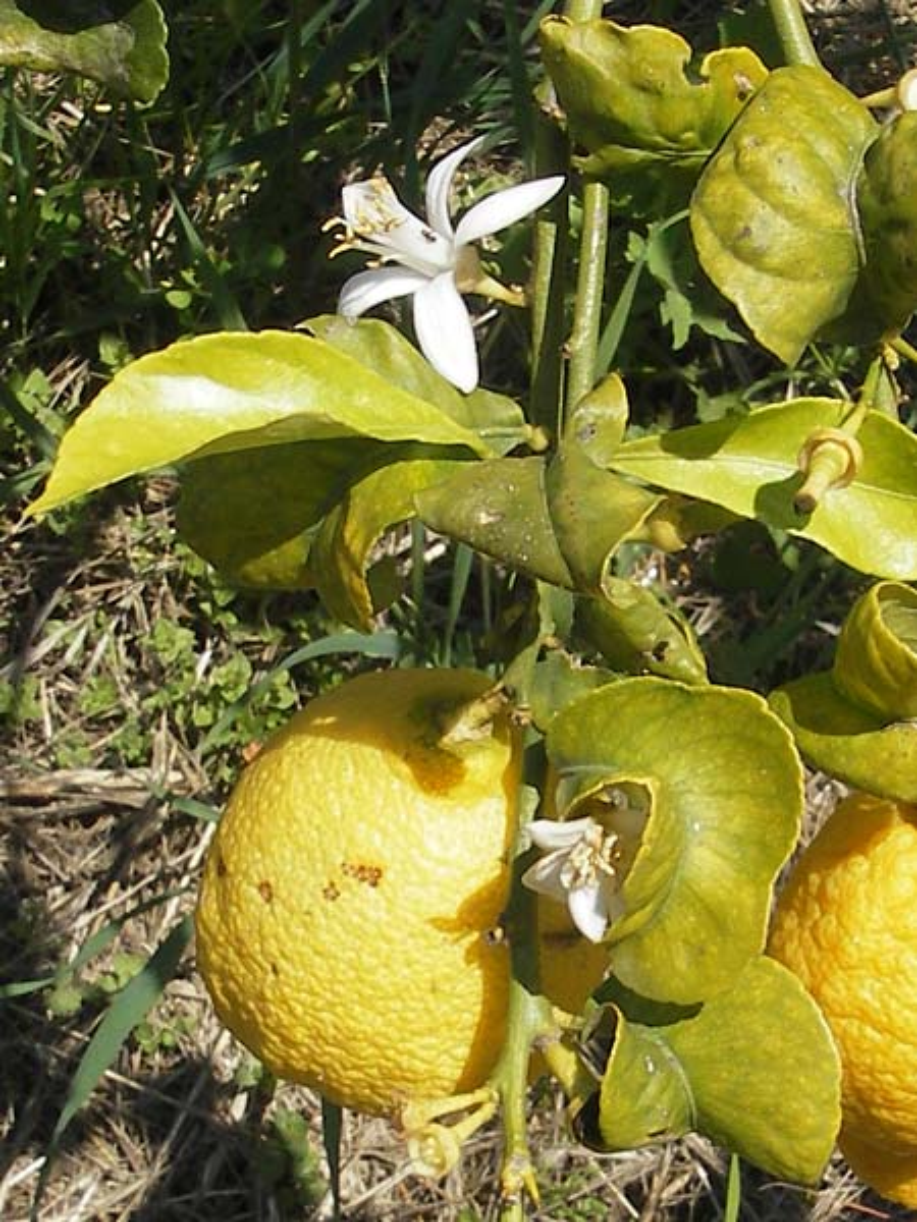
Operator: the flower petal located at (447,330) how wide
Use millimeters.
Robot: 9 mm
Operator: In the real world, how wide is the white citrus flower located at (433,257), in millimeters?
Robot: I'd estimate 37 mm.
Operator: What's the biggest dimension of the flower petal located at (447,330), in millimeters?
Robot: around 21 mm
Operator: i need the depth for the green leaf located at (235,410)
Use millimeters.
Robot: It's roughly 493 mm from the lens.
